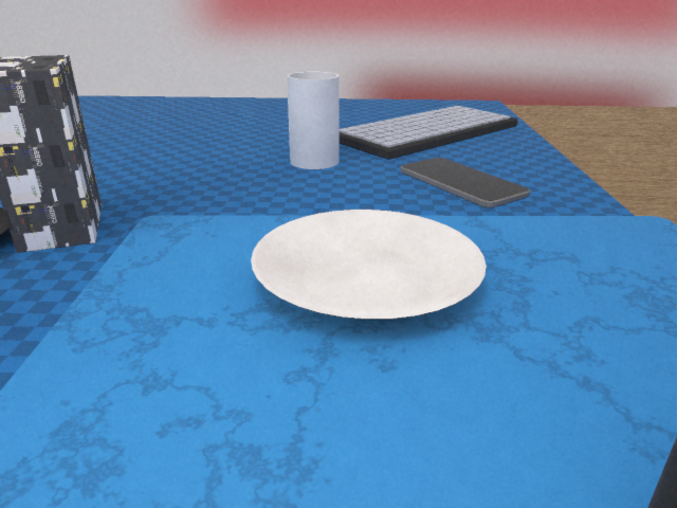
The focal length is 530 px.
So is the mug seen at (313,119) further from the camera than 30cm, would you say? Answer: yep
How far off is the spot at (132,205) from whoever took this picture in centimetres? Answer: Close to 57cm.
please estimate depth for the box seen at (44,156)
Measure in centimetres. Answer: It's roughly 44cm from the lens.
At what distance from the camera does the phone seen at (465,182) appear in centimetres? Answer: It's roughly 61cm from the lens.
